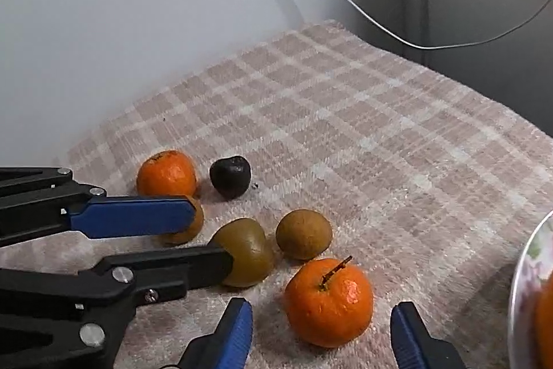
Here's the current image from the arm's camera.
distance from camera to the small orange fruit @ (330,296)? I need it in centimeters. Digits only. 13.2
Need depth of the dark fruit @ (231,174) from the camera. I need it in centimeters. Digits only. 20.2
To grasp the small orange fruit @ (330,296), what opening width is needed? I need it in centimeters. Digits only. 3.6
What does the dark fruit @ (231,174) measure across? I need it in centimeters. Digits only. 2.5
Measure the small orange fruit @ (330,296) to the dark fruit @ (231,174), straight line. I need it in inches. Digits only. 4.1
